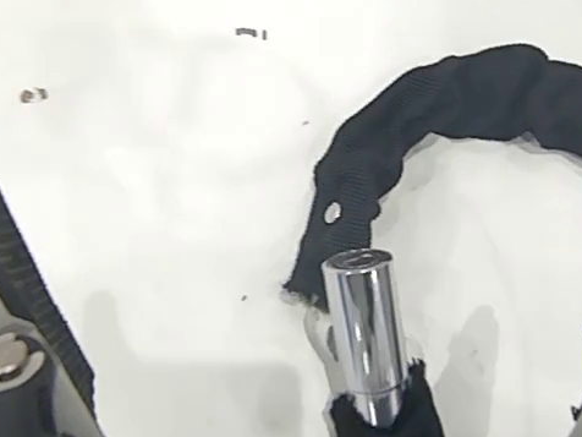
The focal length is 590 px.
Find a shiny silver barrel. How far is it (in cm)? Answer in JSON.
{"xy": [360, 285], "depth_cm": 14.5}
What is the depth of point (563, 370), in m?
0.183
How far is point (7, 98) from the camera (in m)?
0.201
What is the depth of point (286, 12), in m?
0.220
